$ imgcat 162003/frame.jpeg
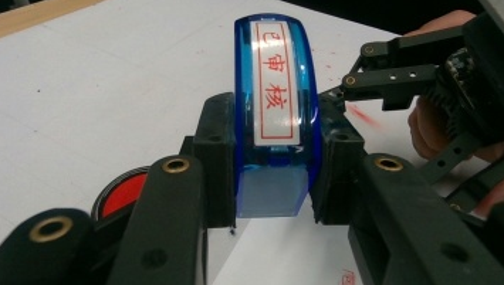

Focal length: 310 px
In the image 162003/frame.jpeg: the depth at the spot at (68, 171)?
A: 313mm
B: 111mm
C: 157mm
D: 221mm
D
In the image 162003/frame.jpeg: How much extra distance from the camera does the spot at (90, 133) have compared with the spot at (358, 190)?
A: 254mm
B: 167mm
B
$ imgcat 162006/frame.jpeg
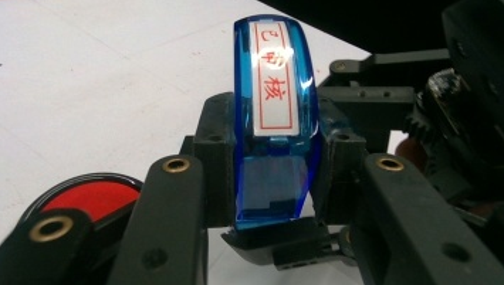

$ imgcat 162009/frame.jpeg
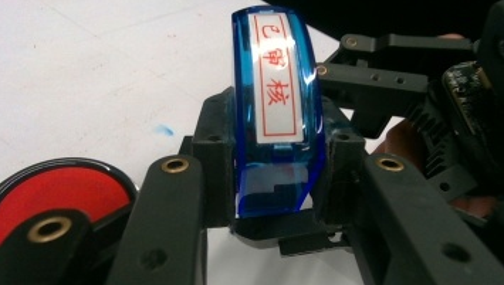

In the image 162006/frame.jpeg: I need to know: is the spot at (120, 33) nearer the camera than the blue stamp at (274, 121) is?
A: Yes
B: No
B
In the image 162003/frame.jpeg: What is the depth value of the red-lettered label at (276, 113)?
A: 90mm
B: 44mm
A
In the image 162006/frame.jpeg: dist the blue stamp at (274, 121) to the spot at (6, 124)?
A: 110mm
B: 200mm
B
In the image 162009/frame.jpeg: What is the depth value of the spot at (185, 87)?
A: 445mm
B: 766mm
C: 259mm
C
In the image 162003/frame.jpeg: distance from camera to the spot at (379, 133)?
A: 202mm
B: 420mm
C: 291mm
C
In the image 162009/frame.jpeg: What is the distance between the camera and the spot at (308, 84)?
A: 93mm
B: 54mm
A
